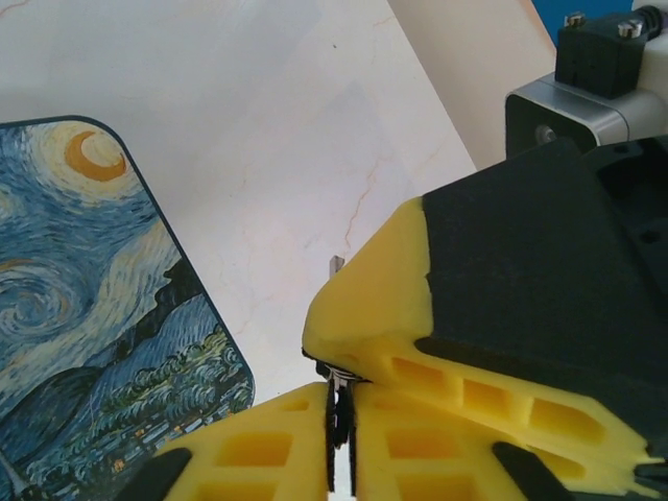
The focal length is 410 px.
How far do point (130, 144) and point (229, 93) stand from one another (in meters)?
0.09

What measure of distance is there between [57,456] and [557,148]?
15.0cm

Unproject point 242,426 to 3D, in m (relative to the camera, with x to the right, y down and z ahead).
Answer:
(-0.016, 0.031, 0.071)

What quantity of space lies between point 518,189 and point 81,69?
255 mm

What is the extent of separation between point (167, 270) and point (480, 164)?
1.618 ft

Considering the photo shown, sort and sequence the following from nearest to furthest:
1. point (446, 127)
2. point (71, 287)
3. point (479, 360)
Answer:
point (479, 360) < point (71, 287) < point (446, 127)

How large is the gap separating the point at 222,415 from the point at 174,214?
134 mm

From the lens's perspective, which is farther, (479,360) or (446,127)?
(446,127)

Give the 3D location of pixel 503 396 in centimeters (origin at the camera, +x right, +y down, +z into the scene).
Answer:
(2.8, 2.5, 6.8)

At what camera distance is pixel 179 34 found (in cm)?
28.6

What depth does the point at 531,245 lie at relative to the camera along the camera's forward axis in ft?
0.23

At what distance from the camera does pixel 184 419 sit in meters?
0.14

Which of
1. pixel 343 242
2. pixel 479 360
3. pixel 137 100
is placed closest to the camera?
pixel 479 360

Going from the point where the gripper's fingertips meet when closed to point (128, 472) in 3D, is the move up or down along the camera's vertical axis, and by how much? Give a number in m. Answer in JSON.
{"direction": "down", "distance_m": 0.034}

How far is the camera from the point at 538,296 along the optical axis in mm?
62

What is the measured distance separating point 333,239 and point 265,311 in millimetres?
86

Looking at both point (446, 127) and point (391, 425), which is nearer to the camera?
point (391, 425)

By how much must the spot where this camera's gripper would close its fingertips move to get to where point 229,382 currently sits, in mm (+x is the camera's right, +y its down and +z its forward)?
(-41, 15, 59)

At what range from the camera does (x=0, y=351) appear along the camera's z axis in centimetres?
11.4

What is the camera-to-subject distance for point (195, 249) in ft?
0.79

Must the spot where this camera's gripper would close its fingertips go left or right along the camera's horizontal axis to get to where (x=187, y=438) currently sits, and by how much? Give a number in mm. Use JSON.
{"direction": "left", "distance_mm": 26}

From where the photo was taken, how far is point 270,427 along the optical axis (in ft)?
0.23

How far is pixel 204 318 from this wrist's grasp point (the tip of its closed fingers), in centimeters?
8.0

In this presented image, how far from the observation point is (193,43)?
29.2 centimetres

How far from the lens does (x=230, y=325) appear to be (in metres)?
0.24

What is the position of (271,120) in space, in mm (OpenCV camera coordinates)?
(-49, -98, 316)

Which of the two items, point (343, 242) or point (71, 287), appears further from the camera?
point (343, 242)
